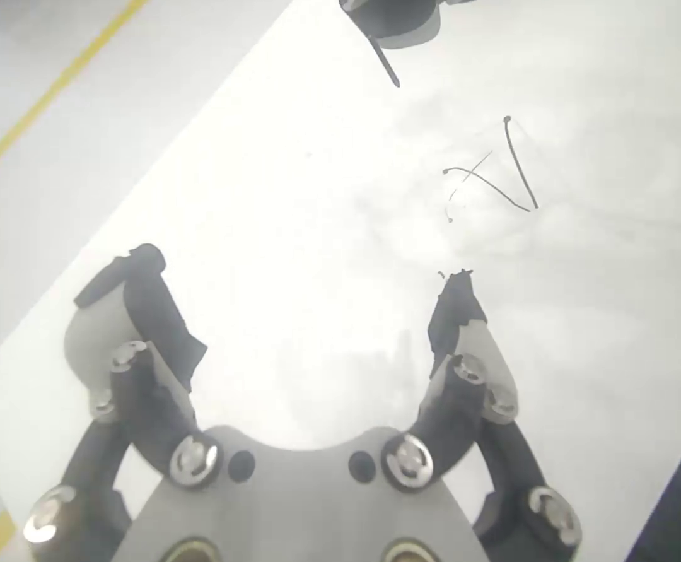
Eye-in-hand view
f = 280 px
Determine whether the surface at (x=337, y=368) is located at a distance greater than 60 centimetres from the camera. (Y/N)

N.

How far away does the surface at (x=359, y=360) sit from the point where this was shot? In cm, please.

About 28 centimetres.

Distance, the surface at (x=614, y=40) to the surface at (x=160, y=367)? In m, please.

About 0.51 metres.

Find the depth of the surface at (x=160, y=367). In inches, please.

About 3 inches.

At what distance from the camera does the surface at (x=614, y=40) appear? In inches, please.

About 13 inches.

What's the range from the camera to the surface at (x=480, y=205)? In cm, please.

About 30 centimetres.

